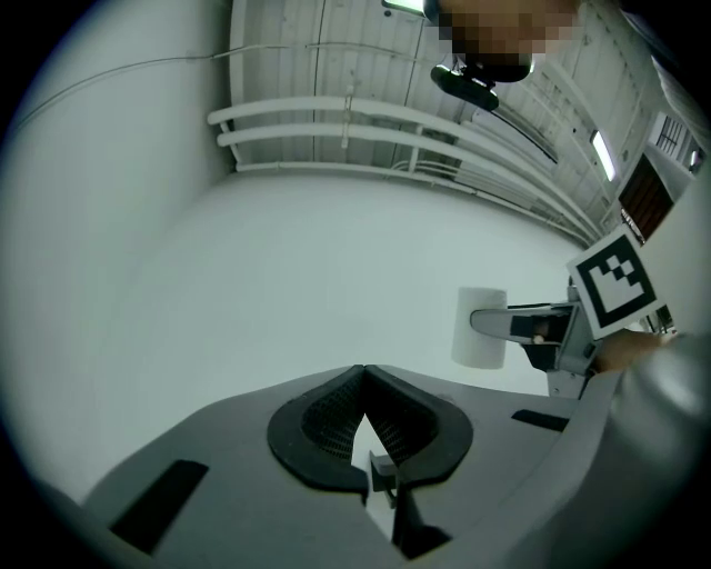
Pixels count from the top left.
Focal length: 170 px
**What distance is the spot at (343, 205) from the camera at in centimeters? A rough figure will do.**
84

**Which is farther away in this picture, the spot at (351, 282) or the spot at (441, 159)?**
spot at (441, 159)

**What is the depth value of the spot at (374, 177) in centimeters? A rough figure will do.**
118

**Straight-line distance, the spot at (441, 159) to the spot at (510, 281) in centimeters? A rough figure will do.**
130

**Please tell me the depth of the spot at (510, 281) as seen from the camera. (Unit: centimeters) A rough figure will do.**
63

